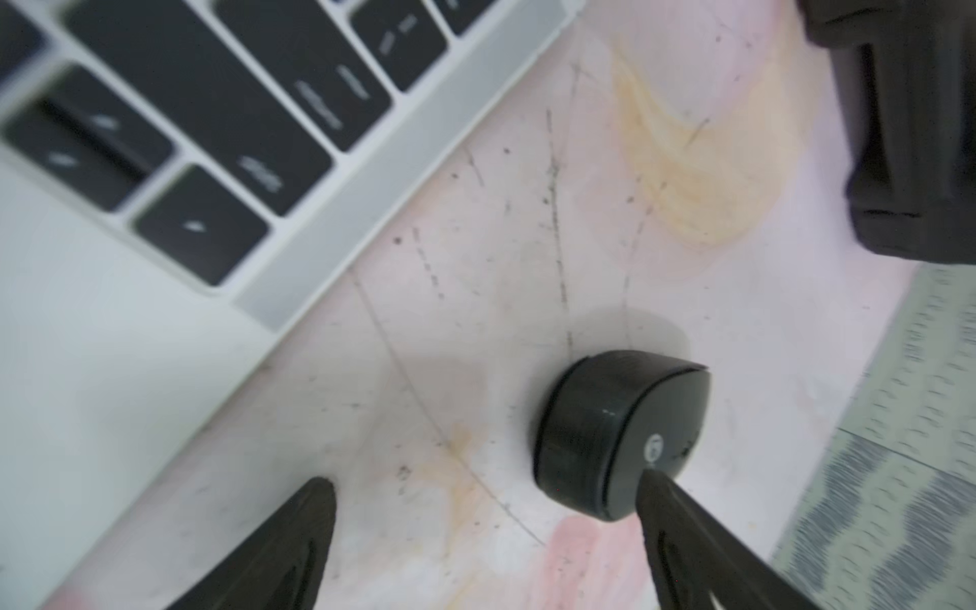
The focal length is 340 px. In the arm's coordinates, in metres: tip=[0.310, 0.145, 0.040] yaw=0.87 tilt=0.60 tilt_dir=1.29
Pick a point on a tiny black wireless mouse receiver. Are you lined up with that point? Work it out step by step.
Tiny black wireless mouse receiver: at (597, 432)
Spot straight below the gripper: (446, 442)
Gap right in the picture ≈ 0.042 m
Gap up in the picture ≈ 0.005 m
Picture right, in the arm's axes = (cos(yaw), sin(yaw)) = (cos(0.87), sin(0.87)) = (0.645, 0.764)
Picture up, in the arm's axes = (-sin(yaw), cos(yaw)) = (-0.764, 0.645)
Move = gap right * picture right + gap up * picture up = 0.042 * (0.645, 0.764) + 0.005 * (-0.764, 0.645) = (0.023, 0.035) m
Target = tip + move = (0.310, 0.145) + (0.023, 0.035) = (0.333, 0.180) m
Length of the move = sqrt(0.023^2 + 0.035^2) = 0.042 m
Lined up (within 0.02 m)? 0.042 >= 0.02, so no
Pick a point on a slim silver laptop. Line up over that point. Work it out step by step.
Slim silver laptop: at (94, 327)
Spot straight below the gripper: (446, 442)
Gap right in the picture ≈ -0.074 m
Gap up in the picture ≈ 0.052 m
Picture right, in the arm's axes = (cos(yaw), sin(yaw)) = (cos(0.87), sin(0.87)) = (0.645, 0.764)
Picture up, in the arm's axes = (-sin(yaw), cos(yaw)) = (-0.764, 0.645)
Move = gap right * picture right + gap up * picture up = -0.074 * (0.645, 0.764) + 0.052 * (-0.764, 0.645) = (-0.087, -0.023) m
Target = tip + move = (0.310, 0.145) + (-0.087, -0.023) = (0.223, 0.122) m
Length of the move = sqrt((-0.087)^2 + (-0.023)^2) = 0.090 m
Lined up to begin with (within 0.02 m)? 0.090 >= 0.02, so no
